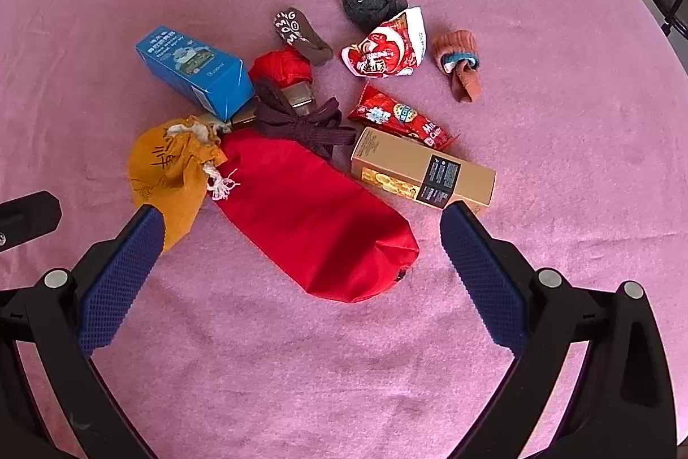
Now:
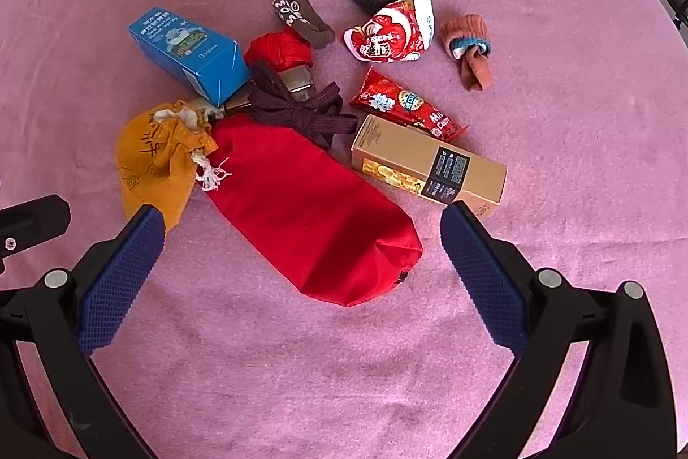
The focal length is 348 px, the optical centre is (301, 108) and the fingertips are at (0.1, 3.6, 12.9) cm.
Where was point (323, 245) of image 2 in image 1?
[327, 247]
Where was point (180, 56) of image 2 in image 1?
[189, 74]
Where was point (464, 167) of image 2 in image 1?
[456, 173]
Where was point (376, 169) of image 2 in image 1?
[374, 177]
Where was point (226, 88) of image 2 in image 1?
[233, 104]
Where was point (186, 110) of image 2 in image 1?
[197, 124]
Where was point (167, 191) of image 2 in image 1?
[179, 200]
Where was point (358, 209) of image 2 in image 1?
[358, 213]
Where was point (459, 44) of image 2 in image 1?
[450, 59]
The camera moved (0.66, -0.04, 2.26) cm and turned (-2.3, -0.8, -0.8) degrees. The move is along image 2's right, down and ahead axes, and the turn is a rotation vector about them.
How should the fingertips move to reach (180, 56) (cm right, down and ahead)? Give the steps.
In image 1: (189, 74)
Lens distortion: too large to triangulate
Depth ≈ 30.1 cm
Right of the camera ≈ -11.0 cm
Down from the camera ≈ -4.7 cm
From the fingertips = (right, down, depth) - fingertips = (-11.0, -4.7, 30.1) - (0.1, 3.6, 12.9) = (-11.1, -8.3, 17.2) cm
Between the fingers? no
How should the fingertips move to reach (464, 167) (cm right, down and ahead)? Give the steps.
In image 1: (456, 173)
Lens distortion: too large to triangulate
Depth ≈ 24.3 cm
Right of the camera ≈ 12.5 cm
Down from the camera ≈ 4.5 cm
From the fingertips = (right, down, depth) - fingertips = (12.5, 4.5, 24.3) - (0.1, 3.6, 12.9) = (12.4, 0.9, 11.4) cm
Between the fingers? no
